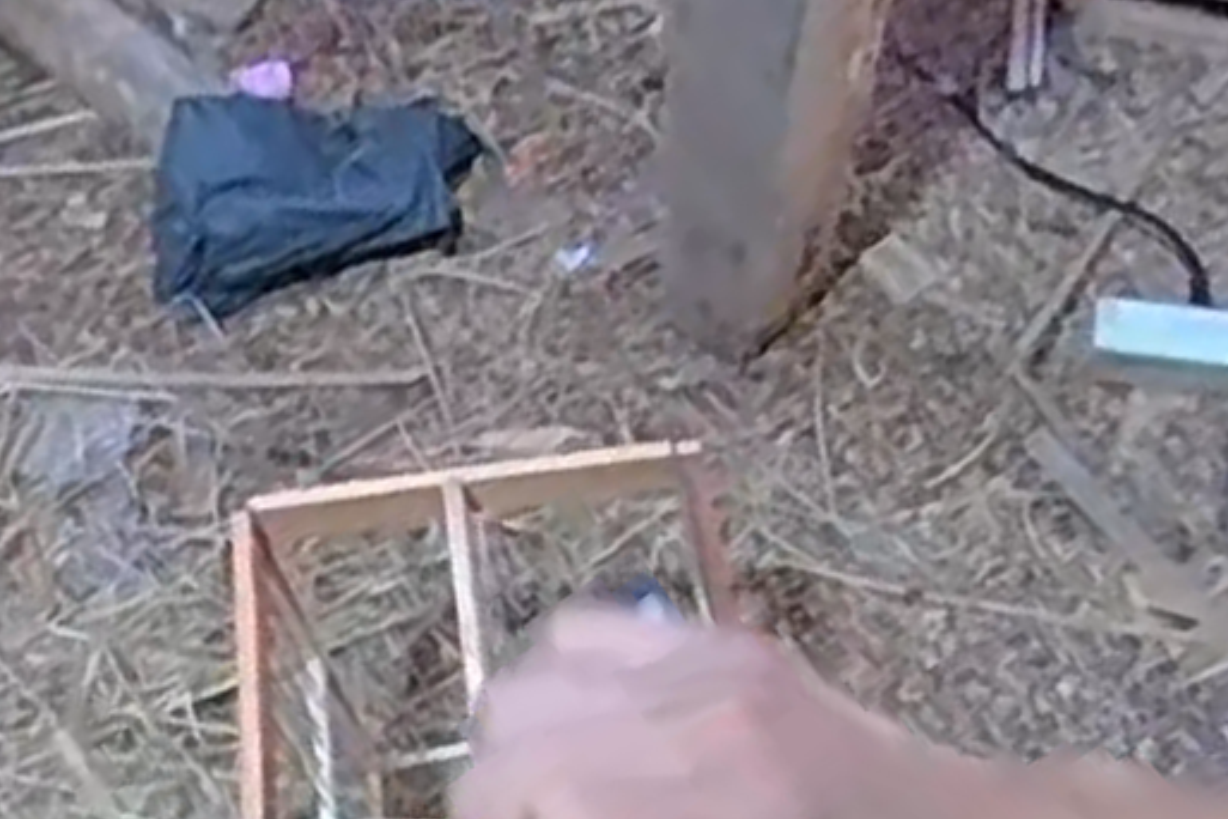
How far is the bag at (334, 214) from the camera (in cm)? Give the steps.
Edges: (150, 208), (461, 208)
Real span ≈ 22.9 cm
Span in the image = 461 - 150 = 311 px
Focal length ≈ 1730 px
Distance from the camera = focal length · real span / span in the image = 1730 · 22.9 / 311 = 127.4 cm
